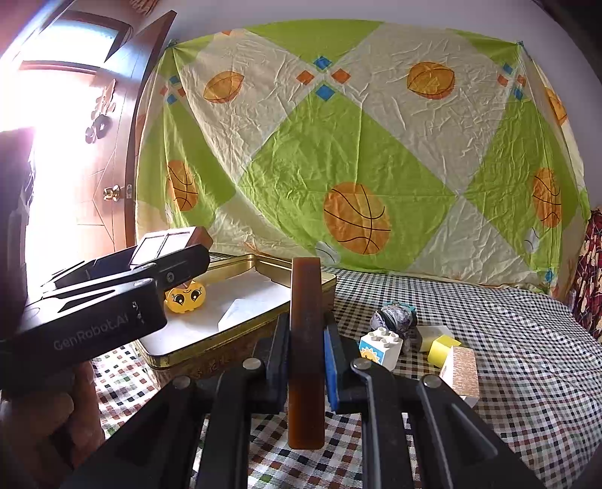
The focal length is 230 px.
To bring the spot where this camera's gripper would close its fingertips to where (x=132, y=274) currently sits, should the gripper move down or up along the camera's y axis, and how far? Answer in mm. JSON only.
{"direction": "up", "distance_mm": 30}

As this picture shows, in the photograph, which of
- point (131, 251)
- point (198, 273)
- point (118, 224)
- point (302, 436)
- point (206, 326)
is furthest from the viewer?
point (118, 224)

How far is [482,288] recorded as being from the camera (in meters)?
0.429

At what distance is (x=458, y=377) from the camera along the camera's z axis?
0.135 metres

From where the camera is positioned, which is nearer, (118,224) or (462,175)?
(462,175)

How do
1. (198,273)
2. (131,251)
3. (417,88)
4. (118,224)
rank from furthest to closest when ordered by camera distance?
1. (118,224)
2. (417,88)
3. (131,251)
4. (198,273)

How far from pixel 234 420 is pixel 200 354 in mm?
134

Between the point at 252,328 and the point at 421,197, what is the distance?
44.0 centimetres

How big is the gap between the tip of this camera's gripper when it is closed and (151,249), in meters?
0.123

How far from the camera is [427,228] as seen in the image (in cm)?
46.1

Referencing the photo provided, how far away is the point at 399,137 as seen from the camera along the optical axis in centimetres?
43.3

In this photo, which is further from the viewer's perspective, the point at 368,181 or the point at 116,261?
the point at 368,181

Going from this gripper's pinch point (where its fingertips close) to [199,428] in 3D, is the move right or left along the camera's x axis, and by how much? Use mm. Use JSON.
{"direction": "left", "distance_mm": 35}

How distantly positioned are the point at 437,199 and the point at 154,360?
55.1cm

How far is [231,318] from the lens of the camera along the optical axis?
25.0cm

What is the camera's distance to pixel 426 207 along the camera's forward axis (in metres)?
0.451

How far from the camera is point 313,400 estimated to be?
0.275 ft

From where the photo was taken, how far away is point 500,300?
1.183ft

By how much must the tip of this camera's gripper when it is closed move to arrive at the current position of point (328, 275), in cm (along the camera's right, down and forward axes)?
(3.8, -1.0, 23.4)

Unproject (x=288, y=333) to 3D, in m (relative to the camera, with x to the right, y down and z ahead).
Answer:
(-0.007, 0.033, 0.101)

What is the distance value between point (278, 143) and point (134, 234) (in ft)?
2.127

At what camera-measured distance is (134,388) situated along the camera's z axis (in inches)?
5.65

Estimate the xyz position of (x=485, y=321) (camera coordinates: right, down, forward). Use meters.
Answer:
(0.310, 0.107, 0.293)

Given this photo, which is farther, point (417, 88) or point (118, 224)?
point (118, 224)

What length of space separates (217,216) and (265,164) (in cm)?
20.4

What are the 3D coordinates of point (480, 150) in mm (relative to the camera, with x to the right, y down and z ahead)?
(414, -255, 379)

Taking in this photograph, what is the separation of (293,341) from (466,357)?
0.172 meters
